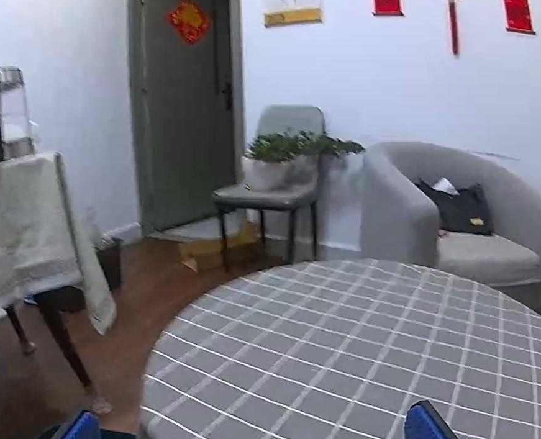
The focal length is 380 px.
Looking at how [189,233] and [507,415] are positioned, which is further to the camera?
[189,233]

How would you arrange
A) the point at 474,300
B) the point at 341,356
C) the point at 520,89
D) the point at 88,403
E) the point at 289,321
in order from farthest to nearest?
the point at 520,89
the point at 88,403
the point at 474,300
the point at 289,321
the point at 341,356

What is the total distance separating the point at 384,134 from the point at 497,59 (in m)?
0.693

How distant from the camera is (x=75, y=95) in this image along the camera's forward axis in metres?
2.029

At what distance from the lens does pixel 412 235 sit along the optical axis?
1025mm

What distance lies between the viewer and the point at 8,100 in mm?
630

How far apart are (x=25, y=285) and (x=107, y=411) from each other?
0.481 metres

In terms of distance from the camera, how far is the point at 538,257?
3.675 ft

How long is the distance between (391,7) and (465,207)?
1.009 meters

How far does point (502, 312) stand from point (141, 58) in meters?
2.609

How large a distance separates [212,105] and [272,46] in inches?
43.99

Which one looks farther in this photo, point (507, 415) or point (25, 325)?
point (25, 325)

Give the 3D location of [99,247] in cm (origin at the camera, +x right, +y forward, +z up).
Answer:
(-81.7, 170.4, -11.0)

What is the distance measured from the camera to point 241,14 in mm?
1922

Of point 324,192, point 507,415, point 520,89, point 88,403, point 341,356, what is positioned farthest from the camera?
point 324,192

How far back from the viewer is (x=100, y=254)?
5.442 ft

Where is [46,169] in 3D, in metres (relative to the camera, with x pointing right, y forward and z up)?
(-0.462, 0.699, 0.126)

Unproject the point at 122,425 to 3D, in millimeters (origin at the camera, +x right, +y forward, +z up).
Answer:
(-403, 864, -544)

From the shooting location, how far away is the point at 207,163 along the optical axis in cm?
297.7

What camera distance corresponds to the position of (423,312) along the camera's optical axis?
43.1cm

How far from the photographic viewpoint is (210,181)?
3019 millimetres

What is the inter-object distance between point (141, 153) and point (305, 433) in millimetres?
2559

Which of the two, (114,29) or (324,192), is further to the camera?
(114,29)
